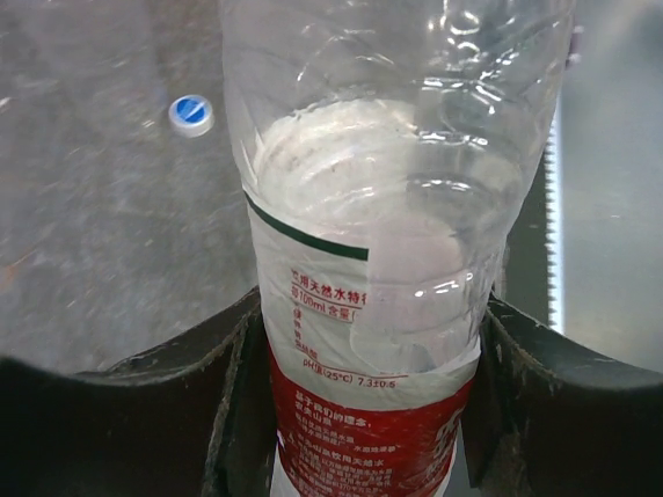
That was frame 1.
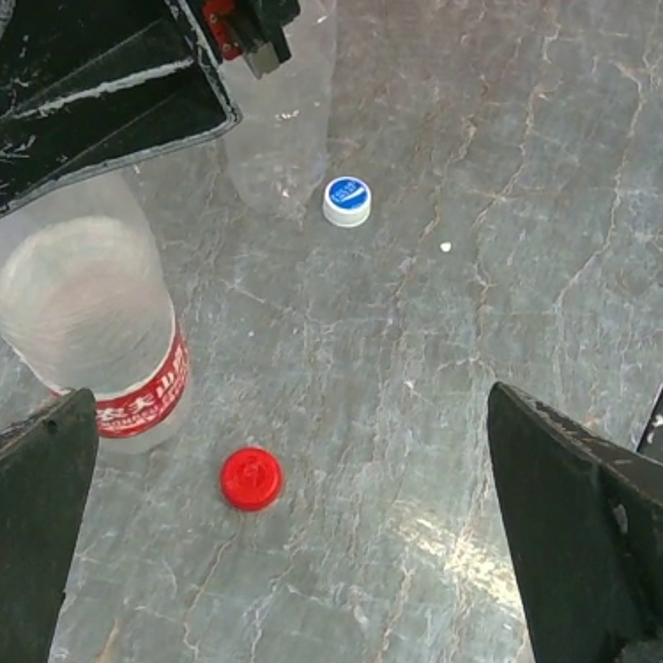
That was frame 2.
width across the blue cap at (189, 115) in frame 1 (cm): 3.6
